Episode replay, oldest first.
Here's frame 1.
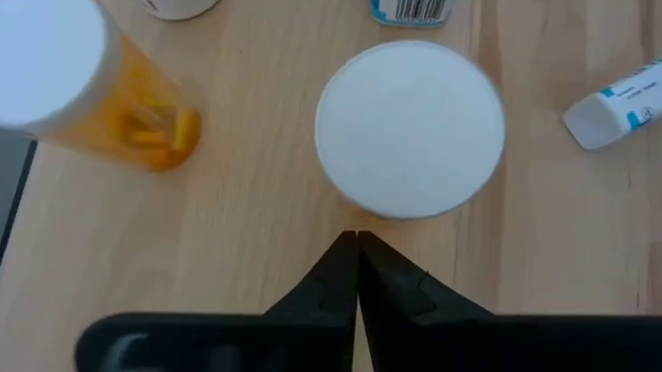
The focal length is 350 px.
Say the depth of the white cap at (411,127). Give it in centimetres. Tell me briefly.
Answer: I'd estimate 8.0 centimeters.
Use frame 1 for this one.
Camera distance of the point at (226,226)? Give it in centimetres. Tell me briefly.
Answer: Maybe 14.6 centimeters.
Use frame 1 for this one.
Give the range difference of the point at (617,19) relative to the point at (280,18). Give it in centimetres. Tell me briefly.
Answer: 14.3 centimeters, approximately.
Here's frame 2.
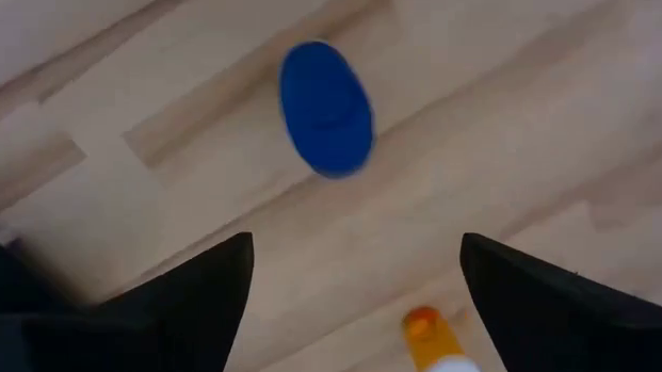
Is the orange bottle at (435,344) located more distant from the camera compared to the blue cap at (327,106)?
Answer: Yep
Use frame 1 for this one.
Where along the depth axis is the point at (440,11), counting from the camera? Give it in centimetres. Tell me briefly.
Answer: 14.7 centimeters, roughly.
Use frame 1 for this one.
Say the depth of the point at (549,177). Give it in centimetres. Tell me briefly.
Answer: 28.3 centimeters, roughly.
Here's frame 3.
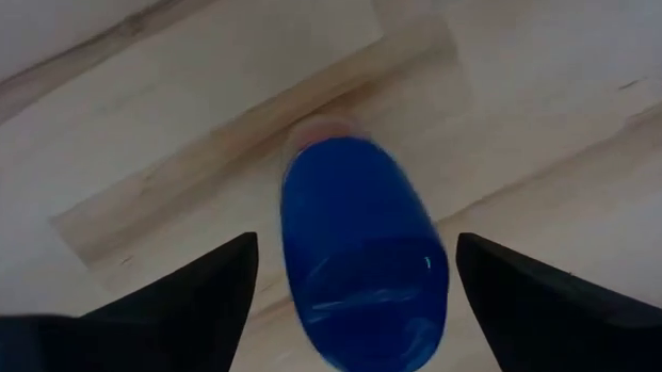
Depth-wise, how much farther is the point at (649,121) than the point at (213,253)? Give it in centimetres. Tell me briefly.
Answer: 8.6 centimeters.
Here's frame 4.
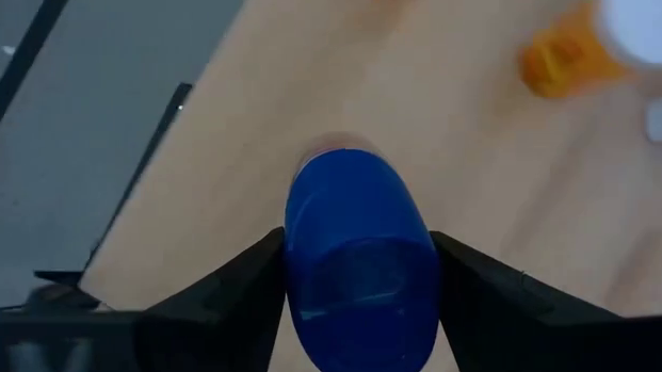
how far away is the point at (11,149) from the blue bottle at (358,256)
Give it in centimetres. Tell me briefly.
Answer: About 155.0 centimeters apart.
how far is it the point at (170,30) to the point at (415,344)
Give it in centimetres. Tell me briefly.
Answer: My estimate is 132.0 centimeters.
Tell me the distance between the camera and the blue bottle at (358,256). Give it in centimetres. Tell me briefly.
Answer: Looks like 7.9 centimeters.
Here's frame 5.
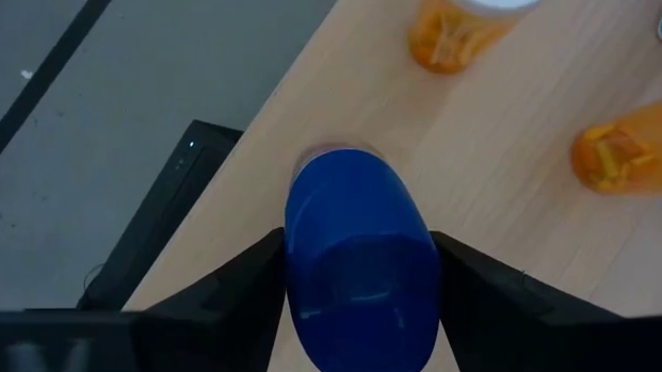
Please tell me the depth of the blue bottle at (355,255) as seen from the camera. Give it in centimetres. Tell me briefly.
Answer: I'd say 7.9 centimeters.
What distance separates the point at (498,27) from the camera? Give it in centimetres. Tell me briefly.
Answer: That's 13.1 centimeters.
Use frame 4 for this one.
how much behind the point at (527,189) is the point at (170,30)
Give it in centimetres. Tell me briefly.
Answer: By about 95.3 centimeters.
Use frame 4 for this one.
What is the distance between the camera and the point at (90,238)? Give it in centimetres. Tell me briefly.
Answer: 116.8 centimeters from the camera.
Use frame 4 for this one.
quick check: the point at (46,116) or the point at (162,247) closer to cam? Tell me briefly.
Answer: The point at (162,247), I think.
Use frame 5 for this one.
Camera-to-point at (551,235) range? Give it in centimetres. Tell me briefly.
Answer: It's 17.5 centimeters away.
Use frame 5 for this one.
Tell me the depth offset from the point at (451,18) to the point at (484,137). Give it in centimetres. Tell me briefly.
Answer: Just about 4.6 centimeters.
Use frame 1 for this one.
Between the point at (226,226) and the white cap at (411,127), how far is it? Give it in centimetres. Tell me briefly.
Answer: 9.6 centimeters
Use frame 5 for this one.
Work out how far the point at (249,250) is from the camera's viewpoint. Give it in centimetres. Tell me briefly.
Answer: Around 8.8 centimeters.
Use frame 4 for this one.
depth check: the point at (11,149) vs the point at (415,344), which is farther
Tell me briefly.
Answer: The more distant is the point at (11,149).
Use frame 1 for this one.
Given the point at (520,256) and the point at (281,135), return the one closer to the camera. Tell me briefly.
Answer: The point at (281,135) is in front.
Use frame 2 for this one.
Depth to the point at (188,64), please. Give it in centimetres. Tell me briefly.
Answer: The depth is 22.3 centimeters.
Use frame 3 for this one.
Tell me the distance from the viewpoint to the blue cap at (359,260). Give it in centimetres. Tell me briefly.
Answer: It's about 7.6 centimeters away.
